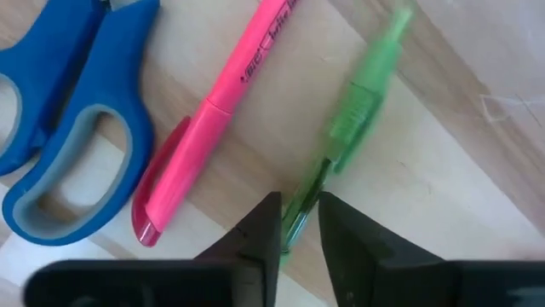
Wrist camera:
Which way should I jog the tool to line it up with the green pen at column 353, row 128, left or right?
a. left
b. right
b
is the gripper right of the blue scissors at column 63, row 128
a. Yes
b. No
a
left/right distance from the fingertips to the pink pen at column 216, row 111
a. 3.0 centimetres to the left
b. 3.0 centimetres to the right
a
